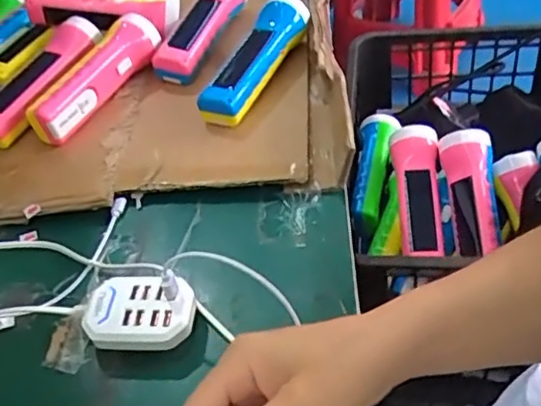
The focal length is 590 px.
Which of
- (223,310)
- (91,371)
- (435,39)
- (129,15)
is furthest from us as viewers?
(435,39)

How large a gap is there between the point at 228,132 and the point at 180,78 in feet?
0.365

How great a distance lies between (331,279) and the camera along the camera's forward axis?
446mm

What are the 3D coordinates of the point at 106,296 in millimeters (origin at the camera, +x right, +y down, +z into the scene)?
(-115, 66, 418)

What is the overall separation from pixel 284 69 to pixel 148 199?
204 millimetres

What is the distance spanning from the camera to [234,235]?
19.36 inches

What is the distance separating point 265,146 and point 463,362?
0.257m

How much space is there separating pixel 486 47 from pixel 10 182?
611 millimetres

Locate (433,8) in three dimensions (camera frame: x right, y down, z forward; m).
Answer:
(0.435, -0.519, 1.575)

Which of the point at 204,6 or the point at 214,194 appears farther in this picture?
the point at 204,6

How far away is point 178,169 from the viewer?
52.2 centimetres

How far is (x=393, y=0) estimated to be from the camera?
1.990 m

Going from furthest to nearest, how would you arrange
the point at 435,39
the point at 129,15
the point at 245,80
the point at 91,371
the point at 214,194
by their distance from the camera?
the point at 435,39
the point at 129,15
the point at 245,80
the point at 214,194
the point at 91,371

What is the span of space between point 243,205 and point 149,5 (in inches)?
11.04

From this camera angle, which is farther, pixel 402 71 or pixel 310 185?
pixel 402 71

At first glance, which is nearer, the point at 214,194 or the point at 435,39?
the point at 214,194

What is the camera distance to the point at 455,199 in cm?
61.1

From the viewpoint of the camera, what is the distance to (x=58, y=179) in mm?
520

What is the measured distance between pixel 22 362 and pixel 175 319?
4.77 inches

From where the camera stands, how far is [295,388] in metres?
0.287

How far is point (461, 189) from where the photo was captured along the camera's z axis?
0.610 metres

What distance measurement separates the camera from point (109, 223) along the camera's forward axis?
499mm

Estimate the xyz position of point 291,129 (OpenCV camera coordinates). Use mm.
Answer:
(19, -67, 540)
